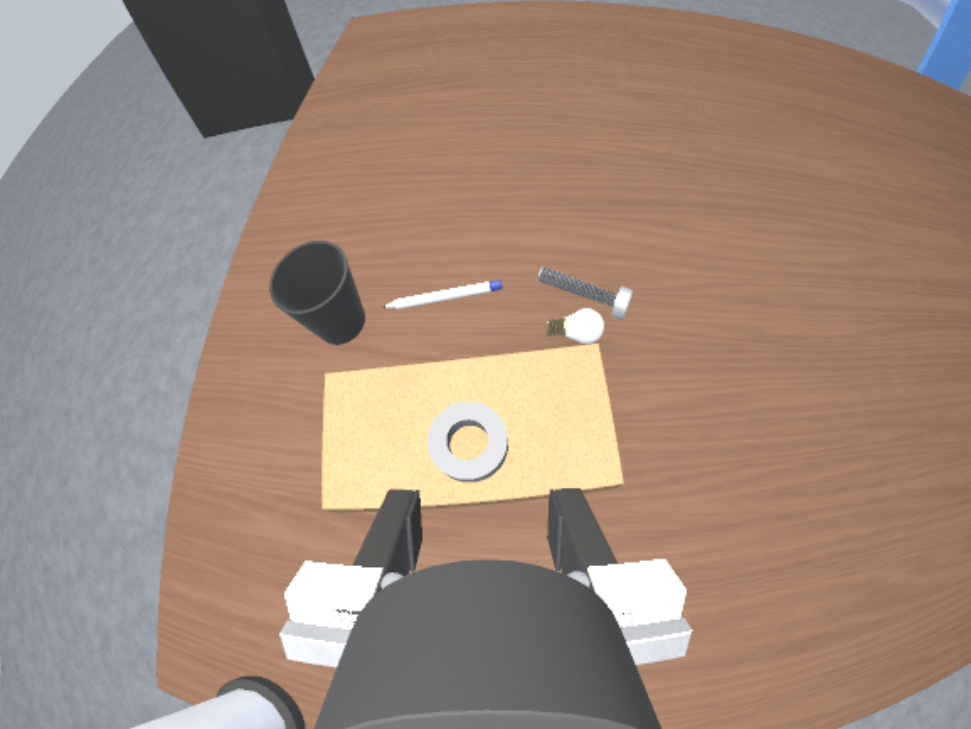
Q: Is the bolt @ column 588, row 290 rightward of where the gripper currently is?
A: yep
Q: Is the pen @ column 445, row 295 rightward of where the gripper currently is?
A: nope
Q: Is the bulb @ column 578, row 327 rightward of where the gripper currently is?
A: yep
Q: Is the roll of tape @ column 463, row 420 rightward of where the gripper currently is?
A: nope
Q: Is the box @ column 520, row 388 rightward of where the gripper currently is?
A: yep
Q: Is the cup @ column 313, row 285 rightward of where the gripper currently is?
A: nope
